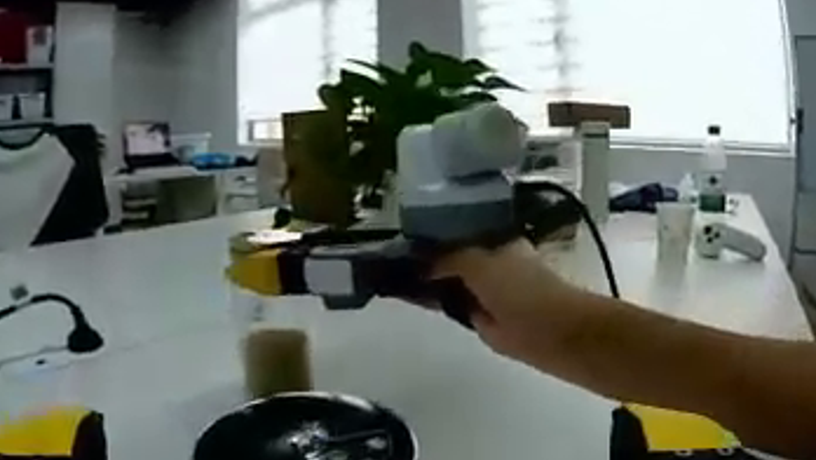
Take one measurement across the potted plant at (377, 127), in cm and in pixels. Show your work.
Physical span ~ 31.5 cm
Endpoints: (335, 171), (451, 54)
Span in pixels = sqrt((451 - 335)**2 + (171 - 54)**2) = 165 px
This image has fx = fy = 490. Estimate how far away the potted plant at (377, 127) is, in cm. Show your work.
Depth = focal length * physical span / span in pixels = 490 * 31.5 / 165 = 93.5 cm
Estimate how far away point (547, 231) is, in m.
0.794
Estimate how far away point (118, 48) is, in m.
4.695
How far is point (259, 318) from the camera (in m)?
0.327
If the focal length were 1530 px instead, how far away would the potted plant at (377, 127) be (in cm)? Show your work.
Depth = focal length * physical span / span in pixels = 1530 * 31.5 / 165 = 292.1 cm
